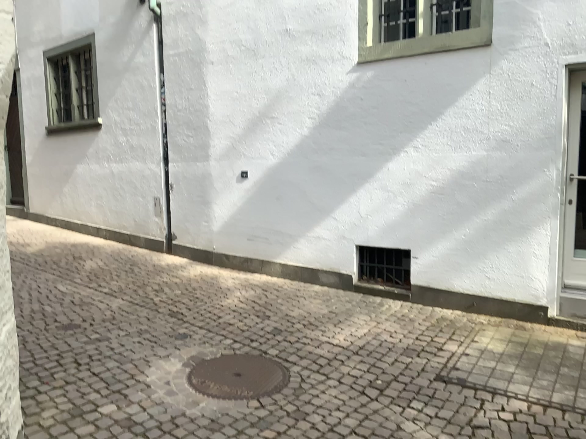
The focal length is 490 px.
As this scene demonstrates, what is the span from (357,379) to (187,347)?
1.45 m

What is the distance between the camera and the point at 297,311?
16.2 feet

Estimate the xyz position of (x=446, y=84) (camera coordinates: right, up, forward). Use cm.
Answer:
(144, 123, 445)

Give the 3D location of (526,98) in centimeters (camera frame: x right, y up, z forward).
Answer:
(198, 101, 406)

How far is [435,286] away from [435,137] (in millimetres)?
1408

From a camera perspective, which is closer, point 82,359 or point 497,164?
point 82,359

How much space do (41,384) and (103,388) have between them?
42cm

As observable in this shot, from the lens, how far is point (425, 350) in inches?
155

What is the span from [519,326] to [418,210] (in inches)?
53.0

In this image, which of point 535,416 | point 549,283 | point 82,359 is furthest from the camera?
point 549,283

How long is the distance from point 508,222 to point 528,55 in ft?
4.58

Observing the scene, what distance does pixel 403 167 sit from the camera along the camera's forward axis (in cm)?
475

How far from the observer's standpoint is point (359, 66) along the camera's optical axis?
4.92 meters

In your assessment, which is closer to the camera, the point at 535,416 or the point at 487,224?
the point at 535,416

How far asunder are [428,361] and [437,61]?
8.72 ft

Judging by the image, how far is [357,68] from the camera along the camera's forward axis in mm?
4941

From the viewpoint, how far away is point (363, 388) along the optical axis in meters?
3.40

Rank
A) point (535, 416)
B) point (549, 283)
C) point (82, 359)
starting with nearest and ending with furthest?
point (535, 416) < point (82, 359) < point (549, 283)

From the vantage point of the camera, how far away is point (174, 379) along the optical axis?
3.49 metres

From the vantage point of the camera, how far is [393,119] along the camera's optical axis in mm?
4770

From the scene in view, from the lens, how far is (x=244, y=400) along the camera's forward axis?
325 cm

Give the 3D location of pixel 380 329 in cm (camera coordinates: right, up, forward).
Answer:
(83, -99, 439)
